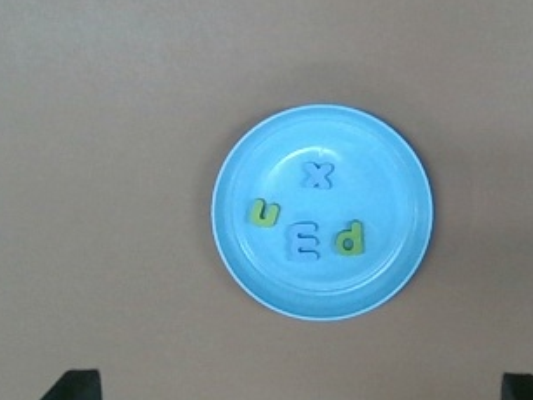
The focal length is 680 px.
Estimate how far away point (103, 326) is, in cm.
64.4
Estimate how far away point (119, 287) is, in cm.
64.0
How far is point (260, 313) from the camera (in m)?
0.65
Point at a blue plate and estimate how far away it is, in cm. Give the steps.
Location: (389, 186)
Edges: (211, 213), (432, 213)
Size in pixels = 432 − 211 = 221 px
Physical size ≈ 20.1 cm
Depth = focal length × physical size ÷ size in pixels = 680 × 20.1 ÷ 221 = 61.8 cm
